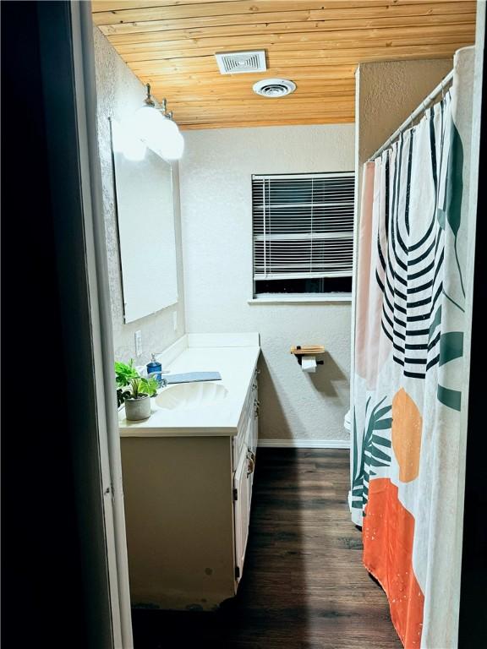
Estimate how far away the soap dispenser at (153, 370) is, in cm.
207.8
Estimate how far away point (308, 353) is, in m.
3.047
